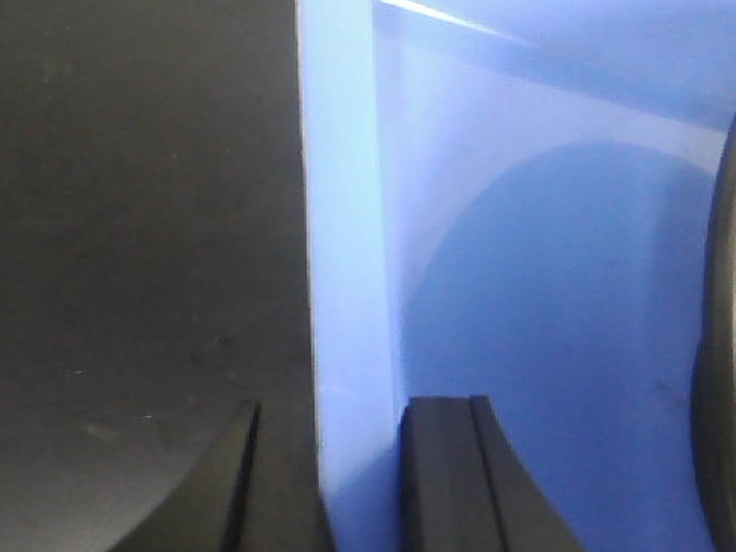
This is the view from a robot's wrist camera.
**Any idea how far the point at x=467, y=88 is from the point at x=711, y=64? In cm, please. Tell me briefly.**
Somewhere around 7.5 cm.

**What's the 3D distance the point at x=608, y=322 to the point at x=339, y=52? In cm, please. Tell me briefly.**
12.3 cm

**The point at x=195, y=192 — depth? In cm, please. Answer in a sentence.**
The point at x=195, y=192 sits about 40.0 cm away.

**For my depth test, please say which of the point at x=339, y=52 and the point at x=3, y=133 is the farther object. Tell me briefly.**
Probably the point at x=3, y=133.

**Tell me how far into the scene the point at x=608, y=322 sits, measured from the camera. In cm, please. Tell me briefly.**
About 21.1 cm from the camera.

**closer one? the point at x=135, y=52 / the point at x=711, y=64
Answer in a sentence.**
The nearer one is the point at x=711, y=64.

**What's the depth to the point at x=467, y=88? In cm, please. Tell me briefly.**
20.7 cm.

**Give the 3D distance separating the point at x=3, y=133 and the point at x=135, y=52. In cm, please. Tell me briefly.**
approx 8.6 cm

